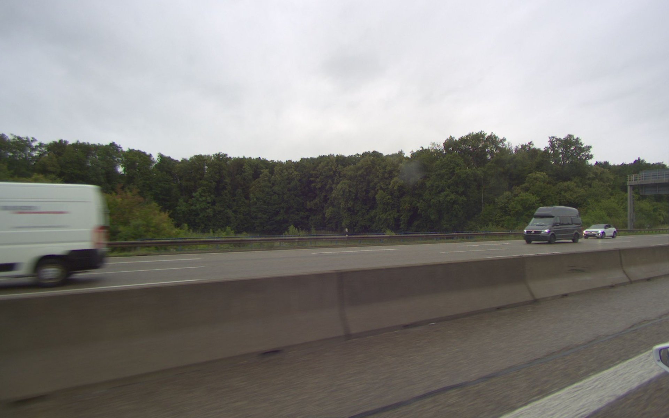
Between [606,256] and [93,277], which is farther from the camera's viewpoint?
[93,277]

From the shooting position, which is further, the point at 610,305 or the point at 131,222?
the point at 131,222

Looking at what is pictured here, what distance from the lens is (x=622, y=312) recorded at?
5.41 m

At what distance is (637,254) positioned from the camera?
9.13 metres

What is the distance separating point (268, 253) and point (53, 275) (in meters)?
8.32

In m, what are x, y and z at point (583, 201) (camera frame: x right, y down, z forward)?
(55.90, -2.18, 77.97)

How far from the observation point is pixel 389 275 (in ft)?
16.0

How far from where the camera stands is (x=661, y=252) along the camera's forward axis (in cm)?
994

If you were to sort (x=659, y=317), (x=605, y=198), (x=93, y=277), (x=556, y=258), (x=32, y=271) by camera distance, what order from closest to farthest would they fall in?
(x=659, y=317) < (x=556, y=258) < (x=32, y=271) < (x=93, y=277) < (x=605, y=198)

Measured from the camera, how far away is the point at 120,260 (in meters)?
8.89

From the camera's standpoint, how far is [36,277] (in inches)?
356

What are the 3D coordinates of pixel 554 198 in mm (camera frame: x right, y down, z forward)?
(48915, -2850, 77185)

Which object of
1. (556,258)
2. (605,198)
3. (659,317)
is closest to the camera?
(659,317)

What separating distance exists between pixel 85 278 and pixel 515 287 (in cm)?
994

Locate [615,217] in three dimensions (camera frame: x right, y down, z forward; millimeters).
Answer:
(54904, 1080, 67541)

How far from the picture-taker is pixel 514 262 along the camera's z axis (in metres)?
6.38

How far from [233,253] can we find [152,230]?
7.71 metres

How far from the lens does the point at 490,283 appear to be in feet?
19.5

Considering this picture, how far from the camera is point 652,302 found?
609cm

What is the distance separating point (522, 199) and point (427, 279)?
265 ft

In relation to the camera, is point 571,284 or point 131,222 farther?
point 131,222

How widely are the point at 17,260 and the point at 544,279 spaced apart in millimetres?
11534

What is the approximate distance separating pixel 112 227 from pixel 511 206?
270 feet
